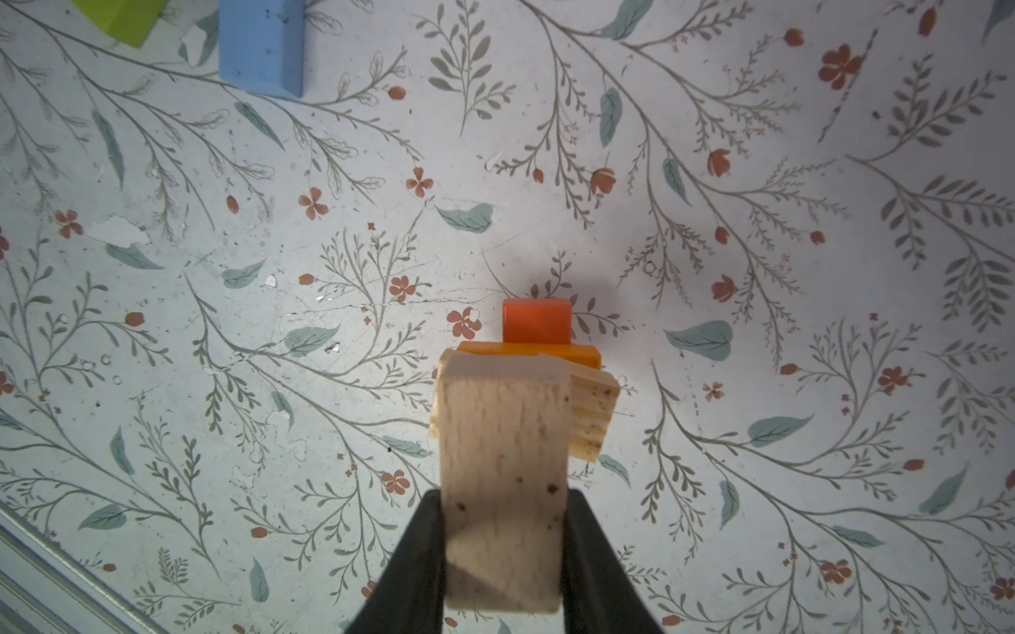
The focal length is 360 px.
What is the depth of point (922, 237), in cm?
16.6
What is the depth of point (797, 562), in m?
0.198
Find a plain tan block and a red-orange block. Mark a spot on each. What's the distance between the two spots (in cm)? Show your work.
Plain tan block: at (505, 397), depth ≈ 7.6 cm
Red-orange block: at (537, 320), depth ≈ 15.1 cm
Gap across the image ≈ 1.9 cm
Depth gap = 15.1 − 7.6 = 7.5 cm
Distance = √(gap across the image² + depth gap²) = √(1.9² + 7.5²) = 7.7 cm
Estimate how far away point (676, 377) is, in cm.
18.4
